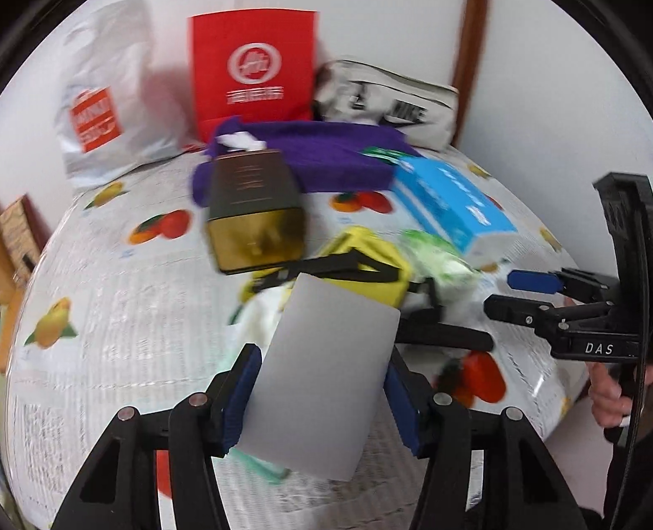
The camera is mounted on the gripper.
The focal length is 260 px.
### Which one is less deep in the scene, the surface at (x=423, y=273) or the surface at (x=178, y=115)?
surface at (x=423, y=273)

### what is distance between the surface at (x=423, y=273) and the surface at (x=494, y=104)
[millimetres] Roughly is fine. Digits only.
720

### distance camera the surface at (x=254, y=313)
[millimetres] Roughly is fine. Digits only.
179

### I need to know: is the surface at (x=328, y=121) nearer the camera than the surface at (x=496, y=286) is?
no

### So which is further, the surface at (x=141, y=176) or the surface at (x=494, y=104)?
surface at (x=494, y=104)

